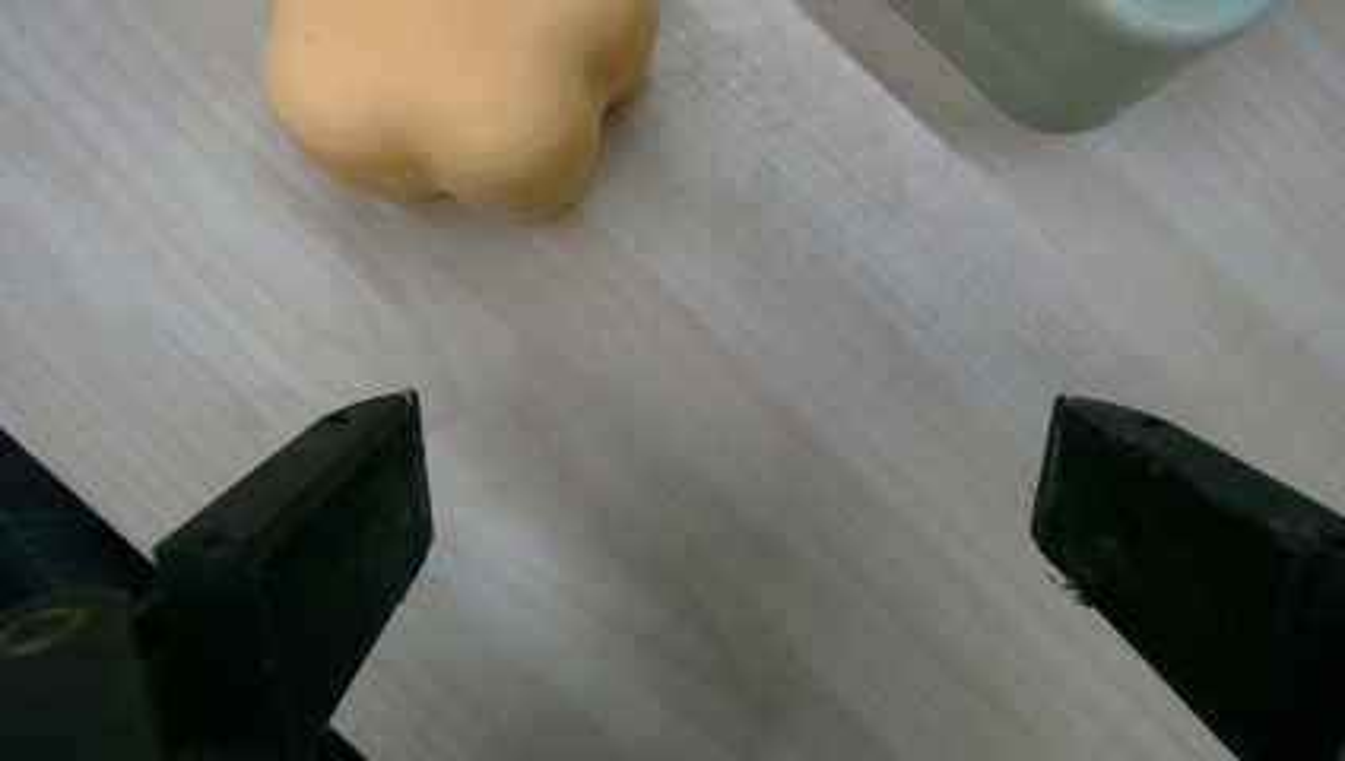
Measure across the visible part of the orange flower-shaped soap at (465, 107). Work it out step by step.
Real size ≈ 5.0 cm
Opposite edges: (274, 107), (604, 107)
Size in the image = 604 - 274 = 330 px
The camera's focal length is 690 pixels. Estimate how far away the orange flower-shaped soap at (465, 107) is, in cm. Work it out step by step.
Distance = focal length · real size / size in the image = 690 · 5.0 / 330 = 10.5 cm
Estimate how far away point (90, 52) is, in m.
0.134
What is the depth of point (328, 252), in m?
0.136
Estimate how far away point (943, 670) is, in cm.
13.9
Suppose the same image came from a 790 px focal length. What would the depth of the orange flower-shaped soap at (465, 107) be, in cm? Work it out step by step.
Distance = focal length · real size / size in the image = 790 · 5.0 / 330 = 12.0 cm
